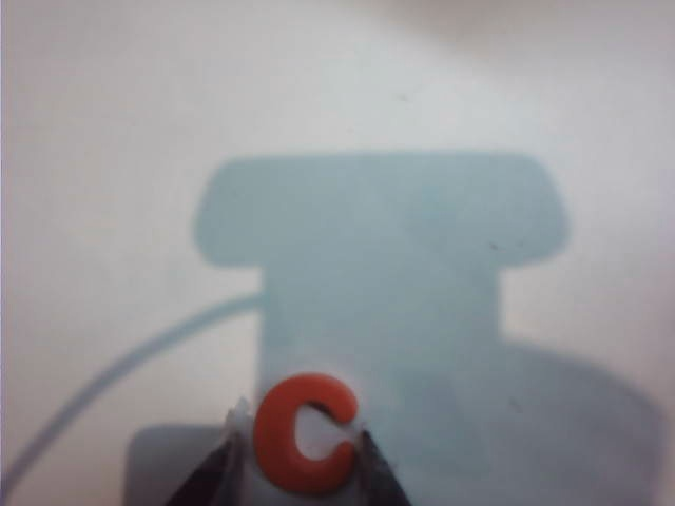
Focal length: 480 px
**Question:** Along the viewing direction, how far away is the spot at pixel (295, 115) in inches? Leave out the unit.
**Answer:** 4.3

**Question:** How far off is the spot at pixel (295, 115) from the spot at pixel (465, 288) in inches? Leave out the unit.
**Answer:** 2.1

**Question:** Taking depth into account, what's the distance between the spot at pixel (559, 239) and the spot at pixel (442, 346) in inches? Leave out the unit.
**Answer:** 1.3

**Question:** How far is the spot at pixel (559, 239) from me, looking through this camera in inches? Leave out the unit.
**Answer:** 4.0

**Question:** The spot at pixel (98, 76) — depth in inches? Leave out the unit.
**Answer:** 4.5

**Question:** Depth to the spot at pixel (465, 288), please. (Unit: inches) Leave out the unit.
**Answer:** 4.1

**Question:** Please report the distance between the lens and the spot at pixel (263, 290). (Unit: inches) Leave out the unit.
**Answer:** 4.2

